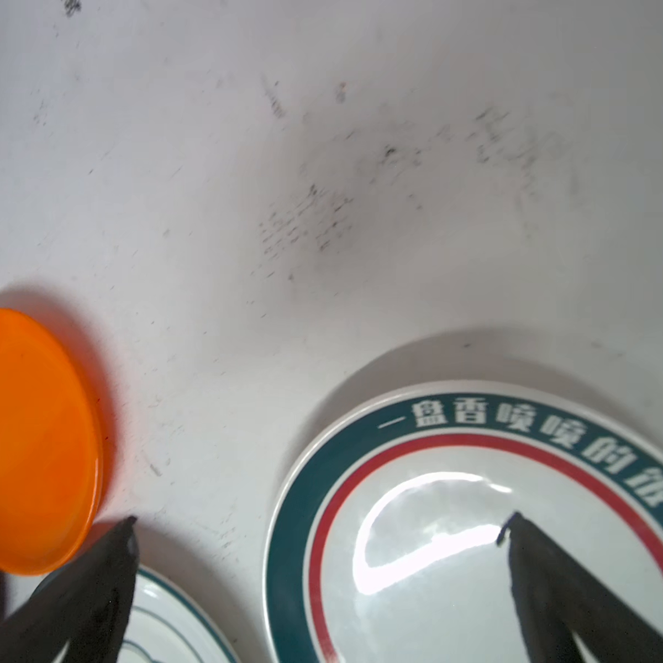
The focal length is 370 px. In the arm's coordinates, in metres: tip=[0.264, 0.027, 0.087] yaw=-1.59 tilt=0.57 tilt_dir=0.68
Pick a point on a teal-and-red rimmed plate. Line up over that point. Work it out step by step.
Teal-and-red rimmed plate: pixel (448, 603)
Going straight down, the gripper lands at: (381, 448)
Offset right in the image ~ 0.027 m
Offset up in the image ~ -0.064 m
Image right, in the arm's axes = (cos(yaw), sin(yaw)) = (cos(-1.59), sin(-1.59)) = (-0.019, -1.000)
Image up, in the arm's axes = (-sin(yaw), cos(yaw)) = (1.000, -0.019)
Move = offset right * image right + offset up * image up = 0.027 * (-0.019, -1.000) + (-0.064) * (1.000, -0.019) = (-0.065, -0.026) m
Target = tip + move = (0.264, 0.027) + (-0.065, -0.026) = (0.199, 0.001) m
Length of the move = sqrt((-0.065)**2 + (-0.026)**2) = 0.070 m
Lined up before the move (within 0.02 m)? 0.070 >= 0.02, so no
